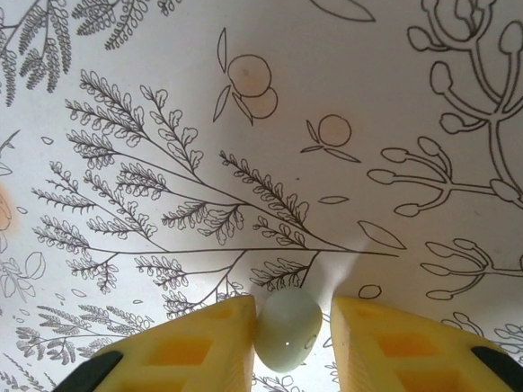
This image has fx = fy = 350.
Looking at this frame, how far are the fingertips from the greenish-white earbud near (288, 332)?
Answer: 0.3 in
